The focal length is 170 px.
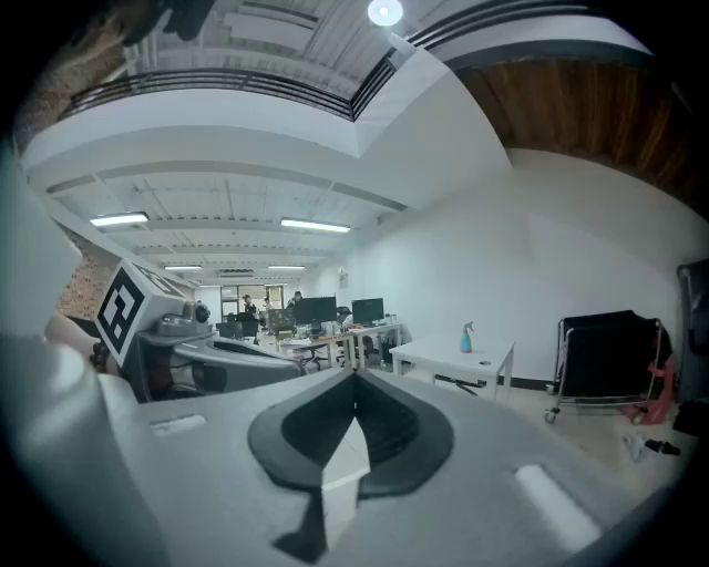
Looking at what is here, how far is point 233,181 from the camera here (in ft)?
5.707

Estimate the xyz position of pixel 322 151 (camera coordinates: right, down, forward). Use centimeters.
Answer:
(-30.5, -120.8, 126.8)

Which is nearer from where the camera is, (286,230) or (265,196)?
(265,196)

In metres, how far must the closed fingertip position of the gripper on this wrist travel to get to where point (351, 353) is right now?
2.303

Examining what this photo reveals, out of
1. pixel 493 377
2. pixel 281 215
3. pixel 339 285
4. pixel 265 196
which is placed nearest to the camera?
pixel 493 377

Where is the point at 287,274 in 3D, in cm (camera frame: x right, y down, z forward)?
(-212.3, -30.3, 490.7)

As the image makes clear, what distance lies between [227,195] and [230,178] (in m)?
0.424

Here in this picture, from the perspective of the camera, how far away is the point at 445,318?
2134mm

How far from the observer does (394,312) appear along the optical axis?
9.721 feet

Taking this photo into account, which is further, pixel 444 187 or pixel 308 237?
pixel 308 237

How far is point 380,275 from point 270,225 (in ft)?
7.986

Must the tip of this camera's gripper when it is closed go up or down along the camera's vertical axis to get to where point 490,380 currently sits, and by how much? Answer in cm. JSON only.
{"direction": "down", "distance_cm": 43.3}

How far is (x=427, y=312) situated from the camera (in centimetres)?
240.2

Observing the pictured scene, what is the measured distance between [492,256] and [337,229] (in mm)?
2337

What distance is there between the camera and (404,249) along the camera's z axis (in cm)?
275.3

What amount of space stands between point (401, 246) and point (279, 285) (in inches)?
149.10

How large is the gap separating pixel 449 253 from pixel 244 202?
10.529ft

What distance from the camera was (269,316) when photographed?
2130 millimetres

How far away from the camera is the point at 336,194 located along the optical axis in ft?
7.342

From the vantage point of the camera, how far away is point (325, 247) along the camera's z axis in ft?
16.005

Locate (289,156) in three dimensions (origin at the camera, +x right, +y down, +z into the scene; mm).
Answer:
(-619, -1181, 1266)

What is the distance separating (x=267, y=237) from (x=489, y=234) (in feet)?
14.153

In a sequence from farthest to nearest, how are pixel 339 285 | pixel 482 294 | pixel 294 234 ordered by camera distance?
pixel 339 285, pixel 294 234, pixel 482 294

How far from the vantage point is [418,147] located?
4.119 feet

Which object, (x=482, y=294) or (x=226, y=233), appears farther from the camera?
(x=226, y=233)

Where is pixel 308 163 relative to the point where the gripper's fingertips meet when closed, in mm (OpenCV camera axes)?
(-462, -1234, 1286)

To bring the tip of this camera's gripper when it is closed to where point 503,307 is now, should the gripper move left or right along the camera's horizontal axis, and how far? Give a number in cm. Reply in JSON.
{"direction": "right", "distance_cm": 164.5}
